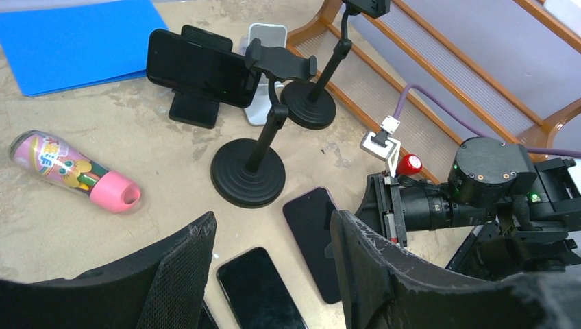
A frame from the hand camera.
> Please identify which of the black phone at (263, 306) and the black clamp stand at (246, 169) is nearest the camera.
The black phone.
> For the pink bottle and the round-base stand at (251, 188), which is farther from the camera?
The round-base stand.
